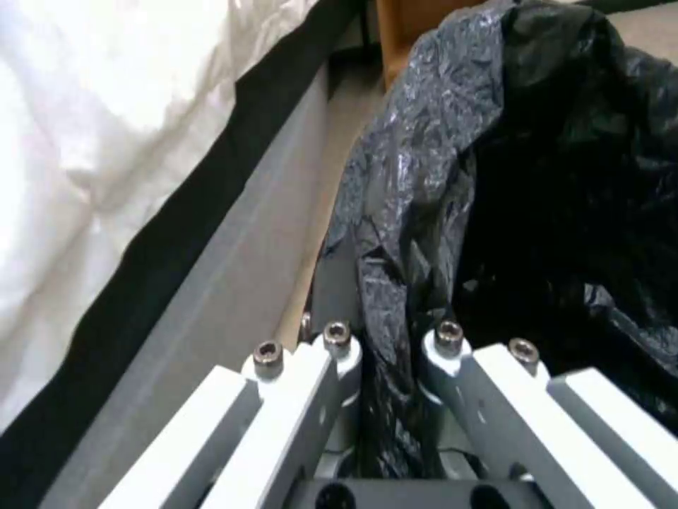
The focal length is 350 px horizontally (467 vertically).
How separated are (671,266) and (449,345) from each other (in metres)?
0.157

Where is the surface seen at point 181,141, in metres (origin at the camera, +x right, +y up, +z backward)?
(-0.172, 0.094, -0.377)

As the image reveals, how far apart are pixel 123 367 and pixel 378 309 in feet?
1.227

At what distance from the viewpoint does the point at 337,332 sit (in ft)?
0.330

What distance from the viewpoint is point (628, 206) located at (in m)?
0.173

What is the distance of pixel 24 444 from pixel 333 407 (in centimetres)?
33.3

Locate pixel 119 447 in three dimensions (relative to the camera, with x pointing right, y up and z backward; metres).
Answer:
(-0.221, -0.146, -0.345)

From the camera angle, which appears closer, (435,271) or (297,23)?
(435,271)

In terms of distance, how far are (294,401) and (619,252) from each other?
19.7 cm

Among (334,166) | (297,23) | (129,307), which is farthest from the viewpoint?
(334,166)

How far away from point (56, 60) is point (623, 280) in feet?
1.283

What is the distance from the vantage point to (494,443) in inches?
3.12

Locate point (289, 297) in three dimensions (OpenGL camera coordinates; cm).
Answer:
(-9.2, -6.1, -66.3)

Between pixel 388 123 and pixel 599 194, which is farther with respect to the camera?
pixel 599 194

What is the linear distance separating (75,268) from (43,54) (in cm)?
12.4

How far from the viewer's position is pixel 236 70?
48.5cm

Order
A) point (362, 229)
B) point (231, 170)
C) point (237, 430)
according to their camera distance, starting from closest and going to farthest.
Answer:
point (237, 430) → point (362, 229) → point (231, 170)

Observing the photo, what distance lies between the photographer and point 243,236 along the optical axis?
0.525 m

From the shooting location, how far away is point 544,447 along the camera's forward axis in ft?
0.207

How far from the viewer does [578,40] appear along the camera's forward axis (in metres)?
0.143

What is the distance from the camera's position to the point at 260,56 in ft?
1.793

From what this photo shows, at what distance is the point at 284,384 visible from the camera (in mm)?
82
